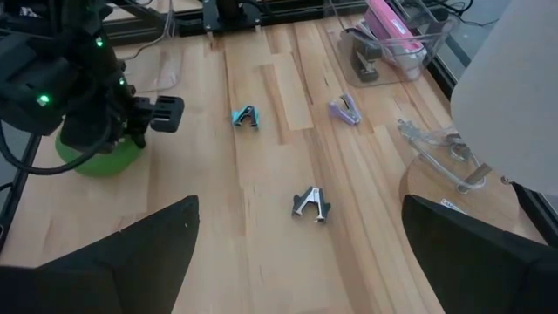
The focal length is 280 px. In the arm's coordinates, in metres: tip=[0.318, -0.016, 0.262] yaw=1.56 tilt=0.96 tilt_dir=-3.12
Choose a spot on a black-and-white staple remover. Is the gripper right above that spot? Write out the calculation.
Black-and-white staple remover: at (312, 196)
Spot straight below the gripper: (295, 303)
Gap right in the picture ≈ 0.028 m
Gap up in the picture ≈ 0.134 m
Picture right, in the arm's axes = (cos(yaw), sin(yaw)) = (cos(1.56), sin(1.56)) = (0.011, 1.000)
Picture up, in the arm's axes = (-sin(yaw), cos(yaw)) = (-1.000, 0.011)
Move = gap right × picture right + gap up × picture up = 0.028 × (0.011, 1.000) + 0.134 × (-1.000, 0.011) = (-0.134, 0.029) m
New position = tip + move = (0.318, -0.016) + (-0.134, 0.029) = (0.184, 0.013) m
Distance to move = √((-0.134)² + 0.029²) = 0.137 m
Lined up (within 0.02 m)? 0.137 ≥ 0.02, so no
